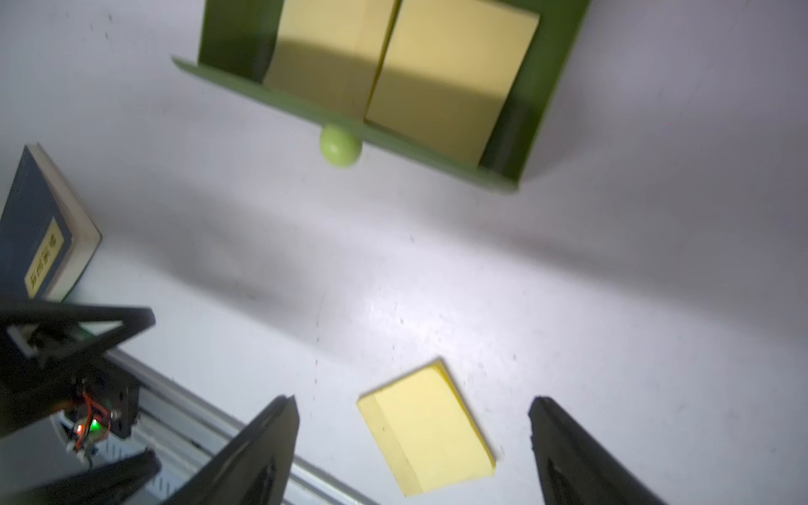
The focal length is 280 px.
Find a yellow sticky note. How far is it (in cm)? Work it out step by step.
Position in the image: (436, 451)
Opposite edges: (398, 380), (452, 483)
Size in pixels = sqrt((452 - 398)^2 + (483 - 380)^2) = 116 px
Real size: about 8.0 cm
Depth = focal length * real size / size in pixels = 280 * 8.0 / 116 = 19.3 cm
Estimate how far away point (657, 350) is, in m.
0.16
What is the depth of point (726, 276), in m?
0.15
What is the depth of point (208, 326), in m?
0.26
